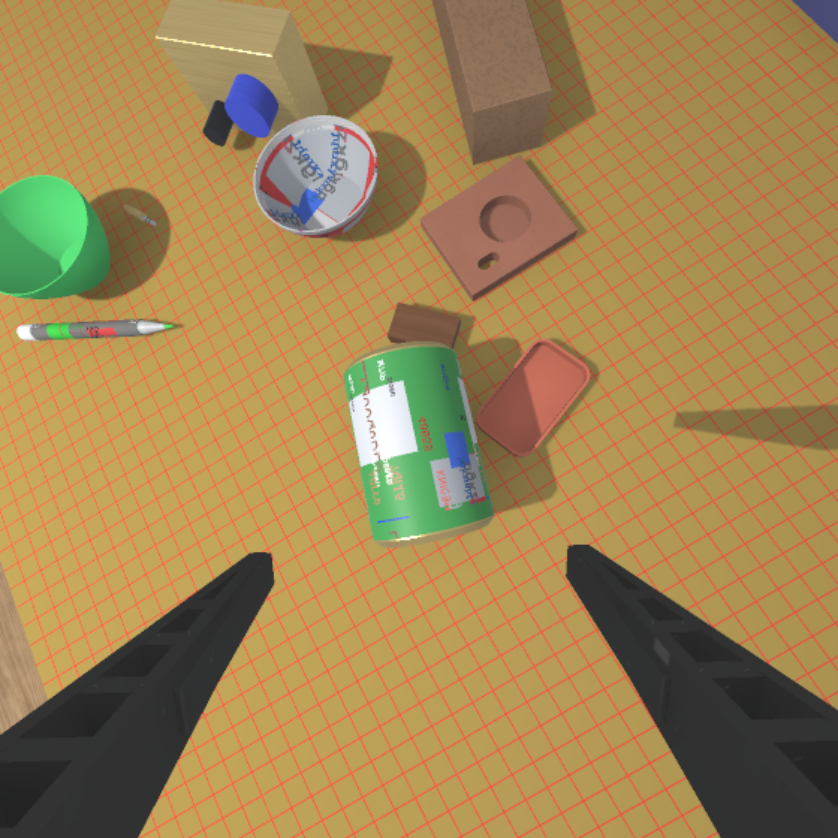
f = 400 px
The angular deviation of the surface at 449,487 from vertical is 64°.
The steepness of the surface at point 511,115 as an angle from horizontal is 90°.
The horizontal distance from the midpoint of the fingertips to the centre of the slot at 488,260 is 0.177 meters.
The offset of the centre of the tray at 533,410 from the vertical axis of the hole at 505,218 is 0.133 meters.
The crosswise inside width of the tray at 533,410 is 0.042 meters.
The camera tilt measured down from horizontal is 79°.
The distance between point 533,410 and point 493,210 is 0.157 meters.
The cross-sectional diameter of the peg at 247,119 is 0.033 meters.
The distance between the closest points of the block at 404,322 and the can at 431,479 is 0.010 meters.
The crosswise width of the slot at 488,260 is 0.009 meters.
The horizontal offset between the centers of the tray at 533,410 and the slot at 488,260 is 0.104 meters.
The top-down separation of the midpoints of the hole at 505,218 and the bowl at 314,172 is 0.139 meters.
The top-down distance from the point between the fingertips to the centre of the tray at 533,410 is 0.092 meters.
